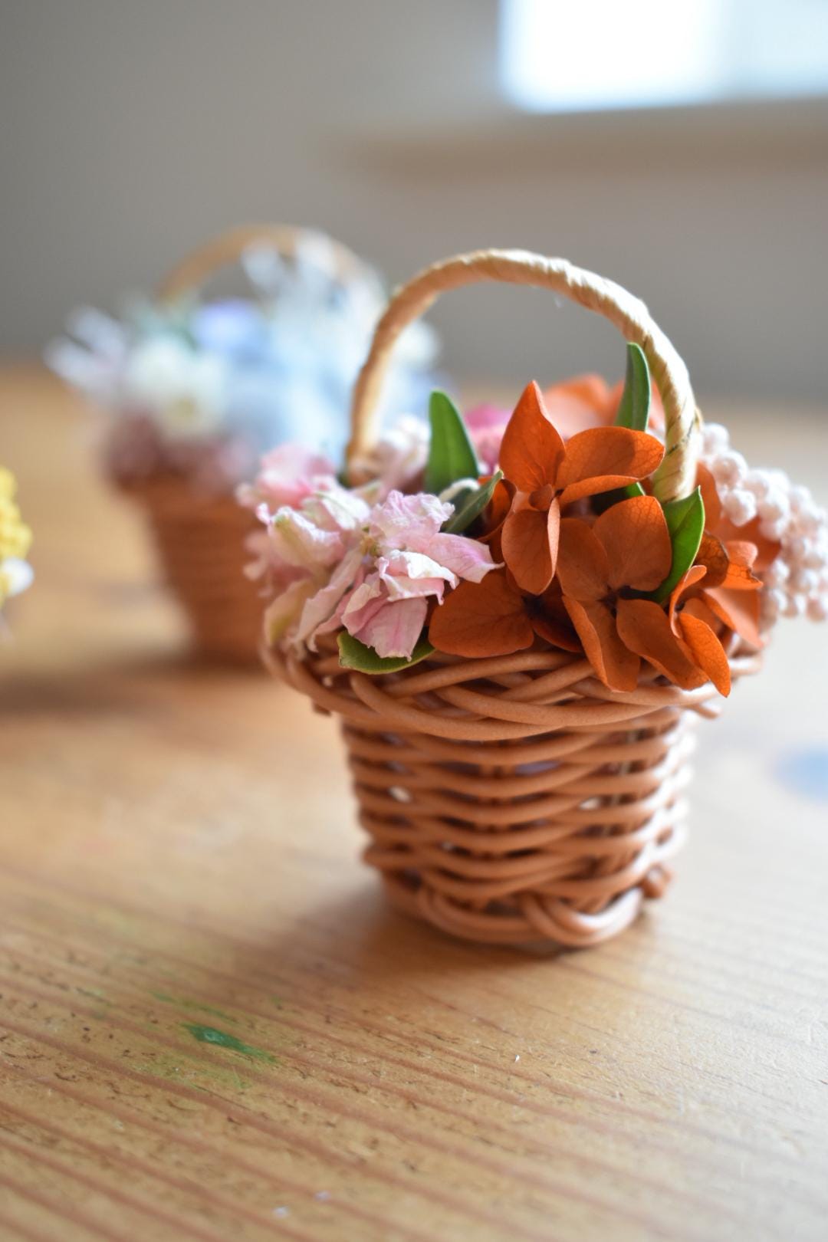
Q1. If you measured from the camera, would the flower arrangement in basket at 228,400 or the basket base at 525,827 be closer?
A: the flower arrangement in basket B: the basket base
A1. B

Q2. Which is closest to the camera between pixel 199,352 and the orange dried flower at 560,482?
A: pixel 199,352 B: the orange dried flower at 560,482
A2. B

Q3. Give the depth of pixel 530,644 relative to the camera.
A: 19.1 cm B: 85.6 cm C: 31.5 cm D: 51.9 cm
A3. A

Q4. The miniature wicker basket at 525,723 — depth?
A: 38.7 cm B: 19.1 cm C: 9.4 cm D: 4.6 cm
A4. B

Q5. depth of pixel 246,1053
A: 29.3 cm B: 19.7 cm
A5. B

